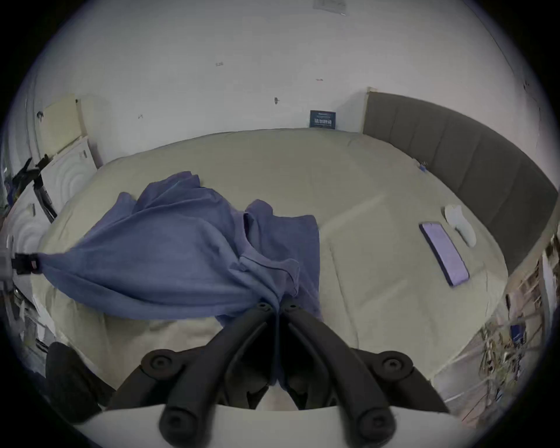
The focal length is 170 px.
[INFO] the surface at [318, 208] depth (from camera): 0.323 m
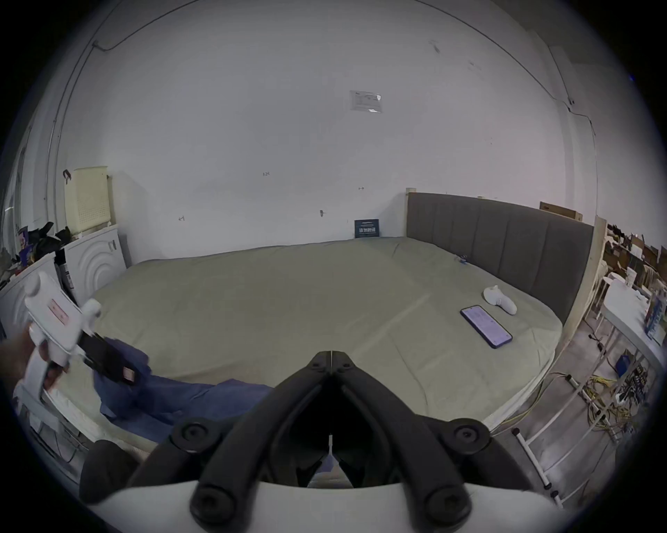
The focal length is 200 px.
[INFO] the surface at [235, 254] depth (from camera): 1.098 m
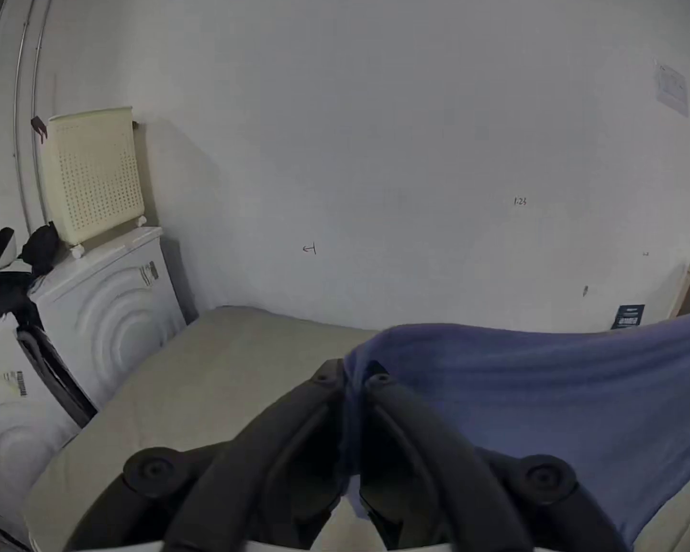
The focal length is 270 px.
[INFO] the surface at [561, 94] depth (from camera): 0.471 m
